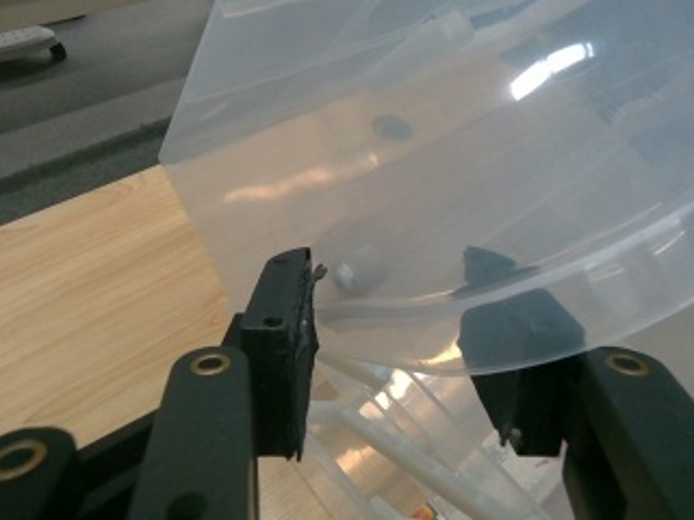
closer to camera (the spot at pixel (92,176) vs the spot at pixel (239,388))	spot at pixel (239,388)
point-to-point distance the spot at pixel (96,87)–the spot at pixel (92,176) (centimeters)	45
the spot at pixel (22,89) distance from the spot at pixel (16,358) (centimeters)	160
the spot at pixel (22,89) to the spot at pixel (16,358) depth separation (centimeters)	121
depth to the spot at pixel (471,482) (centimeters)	28
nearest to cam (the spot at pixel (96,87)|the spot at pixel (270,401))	spot at pixel (270,401)
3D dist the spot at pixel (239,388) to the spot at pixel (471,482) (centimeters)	25
